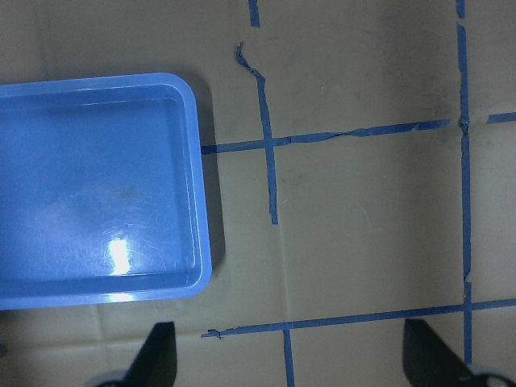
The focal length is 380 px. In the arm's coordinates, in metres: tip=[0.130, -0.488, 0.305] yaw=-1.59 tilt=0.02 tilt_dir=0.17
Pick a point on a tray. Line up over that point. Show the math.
Tray: pixel (97, 189)
Going straight down, the gripper lands at: (271, 216)
Gap right in the picture ≈ -0.215 m
Gap up in the picture ≈ 0.040 m
Picture right, in the arm's axes = (cos(yaw), sin(yaw)) = (cos(-1.59), sin(-1.59)) = (-0.019, -1.000)
Picture up, in the arm's axes = (-sin(yaw), cos(yaw)) = (1.000, -0.019)
Move = gap right × picture right + gap up × picture up = -0.215 × (-0.019, -1.000) + 0.040 × (1.000, -0.019) = (0.044, 0.214) m
Target = tip + move = (0.130, -0.488) + (0.044, 0.214) = (0.174, -0.274) m
Length of the move = √(0.044² + 0.214²) = 0.218 m
Lined up before moving (within 0.02 m)? 0.218 ≥ 0.02, so no
